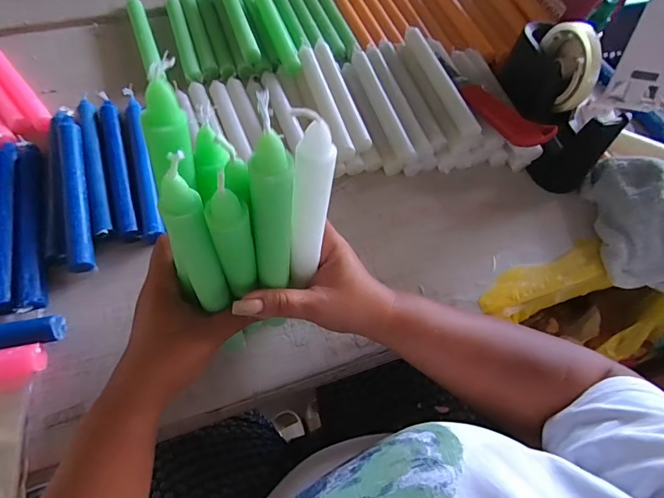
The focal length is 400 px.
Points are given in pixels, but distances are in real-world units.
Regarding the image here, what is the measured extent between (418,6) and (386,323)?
1.867 ft

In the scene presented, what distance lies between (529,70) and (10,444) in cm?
65.0

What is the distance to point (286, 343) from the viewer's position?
0.375m

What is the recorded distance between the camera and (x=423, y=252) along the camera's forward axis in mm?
443

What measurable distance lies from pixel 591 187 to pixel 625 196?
0.033 metres

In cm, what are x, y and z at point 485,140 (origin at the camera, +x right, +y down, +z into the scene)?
(18.2, -12.8, 47.7)

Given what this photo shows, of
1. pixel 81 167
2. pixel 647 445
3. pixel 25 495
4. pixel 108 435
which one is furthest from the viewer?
pixel 81 167

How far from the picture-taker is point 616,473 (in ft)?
0.736

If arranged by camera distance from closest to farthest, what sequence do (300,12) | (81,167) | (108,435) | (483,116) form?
(108,435)
(81,167)
(483,116)
(300,12)

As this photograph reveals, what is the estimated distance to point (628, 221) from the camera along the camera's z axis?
44.4 cm

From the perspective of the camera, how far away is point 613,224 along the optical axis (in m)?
0.450

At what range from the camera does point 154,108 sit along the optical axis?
0.192m

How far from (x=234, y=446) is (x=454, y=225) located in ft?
1.187

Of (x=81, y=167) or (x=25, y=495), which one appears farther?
(x=81, y=167)

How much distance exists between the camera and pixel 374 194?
471 mm

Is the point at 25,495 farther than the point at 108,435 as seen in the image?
Yes

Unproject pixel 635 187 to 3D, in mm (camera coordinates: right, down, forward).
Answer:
(332, -68, 445)

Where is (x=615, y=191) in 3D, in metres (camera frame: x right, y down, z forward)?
(0.317, -0.065, 0.454)

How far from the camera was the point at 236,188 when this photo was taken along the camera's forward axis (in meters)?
0.212

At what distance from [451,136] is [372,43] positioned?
20.8 cm

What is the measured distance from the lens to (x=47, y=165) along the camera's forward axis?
0.433m
